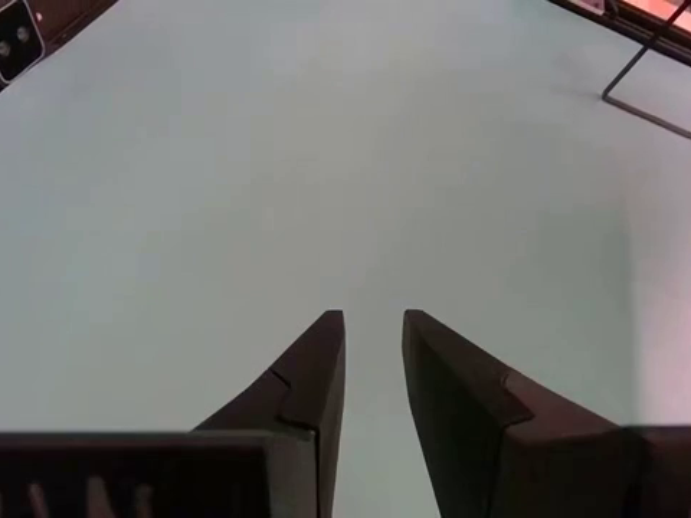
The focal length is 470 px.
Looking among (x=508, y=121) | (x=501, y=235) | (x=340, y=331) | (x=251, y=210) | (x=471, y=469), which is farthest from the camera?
(x=508, y=121)

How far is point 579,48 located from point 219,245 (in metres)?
0.497

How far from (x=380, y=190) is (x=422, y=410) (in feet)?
0.919

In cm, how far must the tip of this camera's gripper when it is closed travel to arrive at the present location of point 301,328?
18.2

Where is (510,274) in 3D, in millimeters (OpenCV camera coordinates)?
(123, 11, 352)

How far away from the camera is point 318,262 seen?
31.3 centimetres

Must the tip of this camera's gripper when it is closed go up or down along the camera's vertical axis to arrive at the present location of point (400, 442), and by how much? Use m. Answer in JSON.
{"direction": "down", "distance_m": 0.087}

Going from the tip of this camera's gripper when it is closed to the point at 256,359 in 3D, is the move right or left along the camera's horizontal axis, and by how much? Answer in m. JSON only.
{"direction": "left", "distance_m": 0.060}

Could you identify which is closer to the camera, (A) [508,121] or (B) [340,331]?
(B) [340,331]

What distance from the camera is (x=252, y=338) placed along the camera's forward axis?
275mm

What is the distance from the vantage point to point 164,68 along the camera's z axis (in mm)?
361

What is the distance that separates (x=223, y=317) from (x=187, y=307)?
0.071ft

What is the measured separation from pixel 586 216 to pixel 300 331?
279 mm

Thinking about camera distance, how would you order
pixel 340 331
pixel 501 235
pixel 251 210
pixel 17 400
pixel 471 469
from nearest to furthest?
pixel 471 469, pixel 340 331, pixel 17 400, pixel 251 210, pixel 501 235

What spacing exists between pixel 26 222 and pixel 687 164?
0.596m

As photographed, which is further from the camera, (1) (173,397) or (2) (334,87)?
(2) (334,87)

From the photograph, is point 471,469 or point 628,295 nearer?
point 471,469

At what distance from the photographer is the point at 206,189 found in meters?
0.317

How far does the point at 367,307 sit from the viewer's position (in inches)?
12.05

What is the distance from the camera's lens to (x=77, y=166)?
0.299 meters

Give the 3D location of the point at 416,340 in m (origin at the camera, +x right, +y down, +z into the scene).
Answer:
(0.014, 0.016, 0.094)

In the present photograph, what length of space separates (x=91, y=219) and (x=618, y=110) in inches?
20.64

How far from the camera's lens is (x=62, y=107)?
1.042 ft

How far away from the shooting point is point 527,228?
0.381 m

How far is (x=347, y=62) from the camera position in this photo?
0.425 metres

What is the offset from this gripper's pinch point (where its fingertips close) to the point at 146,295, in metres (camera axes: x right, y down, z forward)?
(-0.125, 0.003, 0.161)

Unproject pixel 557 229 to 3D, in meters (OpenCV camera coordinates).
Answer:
(0.176, -0.024, 0.389)
